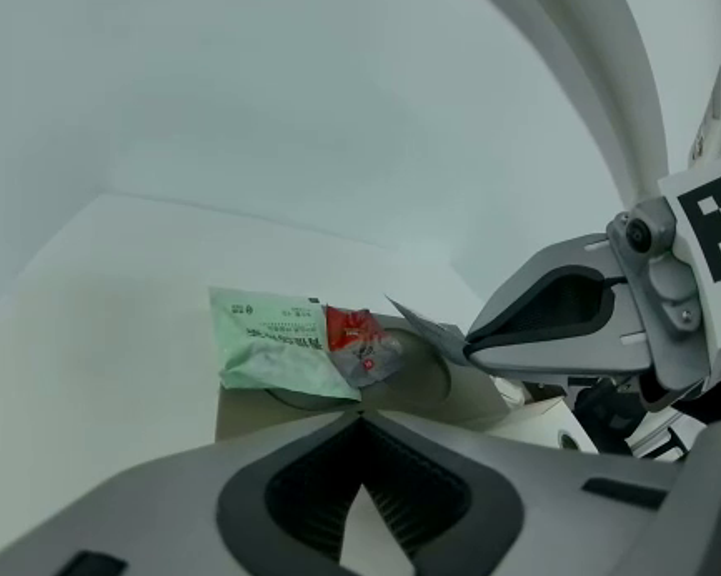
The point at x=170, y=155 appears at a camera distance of 325 millimetres.
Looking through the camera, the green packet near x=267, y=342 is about 148 millimetres away.
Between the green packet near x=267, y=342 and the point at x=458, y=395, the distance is 161 millimetres.
